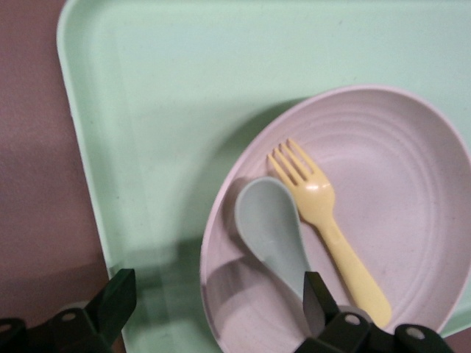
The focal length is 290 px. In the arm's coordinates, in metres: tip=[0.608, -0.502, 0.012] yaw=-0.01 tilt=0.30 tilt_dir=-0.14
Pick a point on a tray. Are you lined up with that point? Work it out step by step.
Tray: at (174, 82)
Where the gripper would land: (219, 287)
Offset right in the image ≈ -0.019 m
Offset up in the image ≈ 0.115 m
Image right, in the arm's axes = (cos(yaw), sin(yaw)) = (cos(-0.01), sin(-0.01)) = (1.000, -0.010)
Image up, in the arm's axes = (-sin(yaw), cos(yaw)) = (0.010, 1.000)
Move = offset right * image right + offset up * image up = -0.019 * (1.000, -0.010) + 0.115 * (0.010, 1.000) = (-0.018, 0.115) m
Target = tip + move = (0.608, -0.502) + (-0.018, 0.115) = (0.590, -0.387) m
Distance to move = sqrt((-0.018)^2 + 0.115^2) = 0.116 m
Lined up (within 0.02 m)? 0.116 >= 0.02, so no
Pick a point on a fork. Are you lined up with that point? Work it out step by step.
Fork: at (311, 189)
Where the gripper would land: (219, 287)
Offset right in the image ≈ 0.055 m
Offset up in the image ≈ 0.055 m
Image right, in the arm's axes = (cos(yaw), sin(yaw)) = (cos(-0.01), sin(-0.01)) = (1.000, -0.010)
Image up, in the arm's axes = (-sin(yaw), cos(yaw)) = (0.010, 1.000)
Move = offset right * image right + offset up * image up = 0.055 * (1.000, -0.010) + 0.055 * (0.010, 1.000) = (0.056, 0.054) m
Target = tip + move = (0.608, -0.502) + (0.056, 0.054) = (0.664, -0.448) m
Distance to move = sqrt(0.056^2 + 0.054^2) = 0.078 m
Lined up (within 0.02 m)? 0.078 >= 0.02, so no
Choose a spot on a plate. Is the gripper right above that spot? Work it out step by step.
Plate: at (393, 157)
Where the gripper would land: (219, 287)
Offset right in the image ≈ 0.126 m
Offset up in the image ≈ 0.070 m
Image right, in the arm's axes = (cos(yaw), sin(yaw)) = (cos(-0.01), sin(-0.01)) = (1.000, -0.010)
Image up, in the arm's axes = (-sin(yaw), cos(yaw)) = (0.010, 1.000)
Move = offset right * image right + offset up * image up = 0.126 * (1.000, -0.010) + 0.070 * (0.010, 1.000) = (0.127, 0.069) m
Target = tip + move = (0.608, -0.502) + (0.127, 0.069) = (0.735, -0.433) m
Distance to move = sqrt(0.127^2 + 0.069^2) = 0.145 m
Lined up (within 0.02 m)? 0.145 >= 0.02, so no
